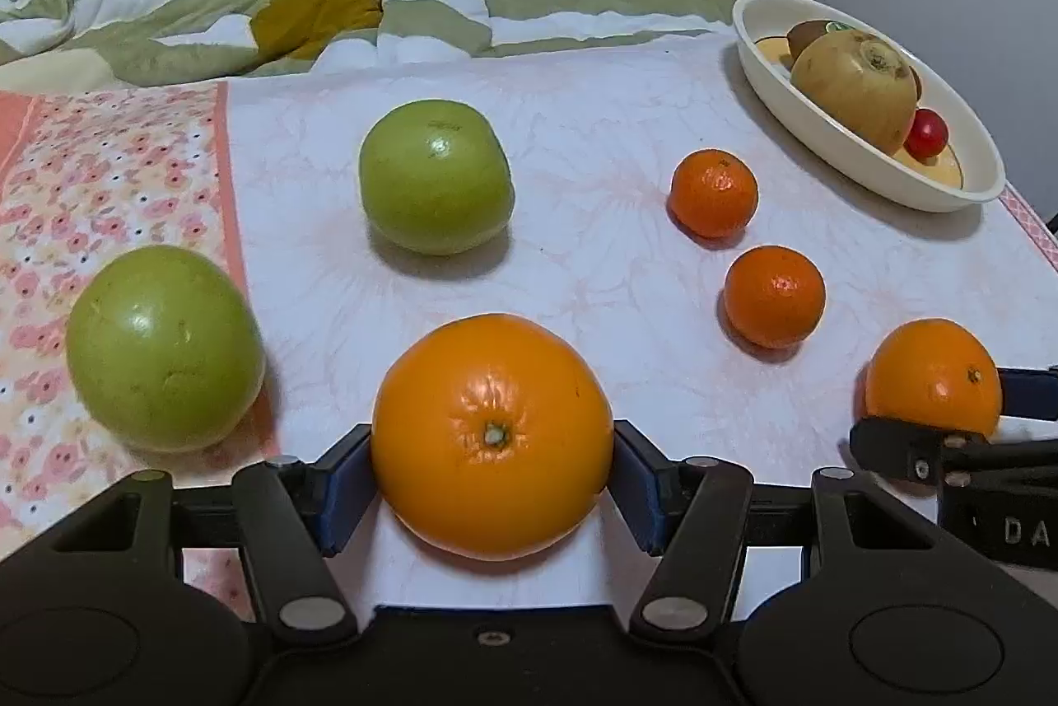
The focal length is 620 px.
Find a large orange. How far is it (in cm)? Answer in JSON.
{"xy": [491, 431], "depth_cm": 12.2}
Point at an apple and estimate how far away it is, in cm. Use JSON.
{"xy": [166, 357], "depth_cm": 13.1}
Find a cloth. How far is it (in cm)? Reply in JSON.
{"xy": [221, 182], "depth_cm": 22.0}
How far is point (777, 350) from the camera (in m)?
0.209
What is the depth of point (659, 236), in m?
0.235
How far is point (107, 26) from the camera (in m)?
0.585
